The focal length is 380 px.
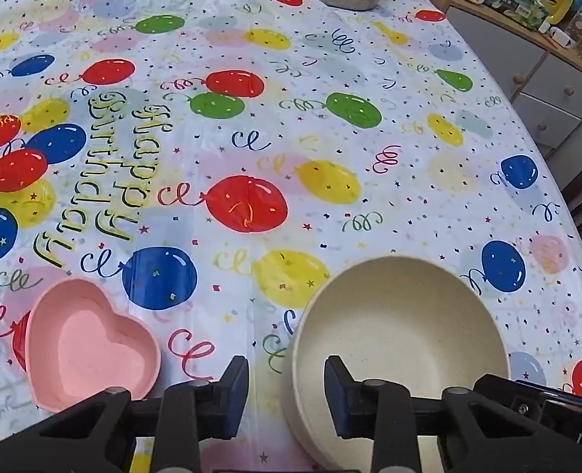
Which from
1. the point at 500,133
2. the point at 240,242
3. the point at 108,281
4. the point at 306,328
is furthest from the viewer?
the point at 500,133

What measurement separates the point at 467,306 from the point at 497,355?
0.030 metres

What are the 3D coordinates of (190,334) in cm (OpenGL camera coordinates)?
(-5.2, -5.0, -18.7)

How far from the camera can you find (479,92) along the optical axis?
0.380 metres

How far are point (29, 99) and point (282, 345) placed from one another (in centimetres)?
28.6

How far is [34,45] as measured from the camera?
290 mm

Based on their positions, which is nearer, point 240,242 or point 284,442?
point 284,442

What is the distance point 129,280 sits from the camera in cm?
19.5

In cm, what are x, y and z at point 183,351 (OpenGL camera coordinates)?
(-5.5, -5.7, -18.1)

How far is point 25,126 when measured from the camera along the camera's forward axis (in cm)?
23.7

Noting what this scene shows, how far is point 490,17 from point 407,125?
1.596ft

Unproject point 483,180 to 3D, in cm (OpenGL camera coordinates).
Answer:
(17.1, 5.3, -30.6)

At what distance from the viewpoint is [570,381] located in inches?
8.73

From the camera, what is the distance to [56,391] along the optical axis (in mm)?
149

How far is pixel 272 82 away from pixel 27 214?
0.716ft

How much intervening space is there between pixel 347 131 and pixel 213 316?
182mm

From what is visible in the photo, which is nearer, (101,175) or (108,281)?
(108,281)

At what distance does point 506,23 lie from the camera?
22.54 inches

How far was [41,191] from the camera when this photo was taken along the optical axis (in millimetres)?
211

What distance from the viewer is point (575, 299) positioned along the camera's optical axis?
0.260 m

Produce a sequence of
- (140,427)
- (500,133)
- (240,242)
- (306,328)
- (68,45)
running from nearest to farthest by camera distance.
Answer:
(140,427), (306,328), (240,242), (68,45), (500,133)

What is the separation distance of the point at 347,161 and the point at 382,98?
4.01 inches
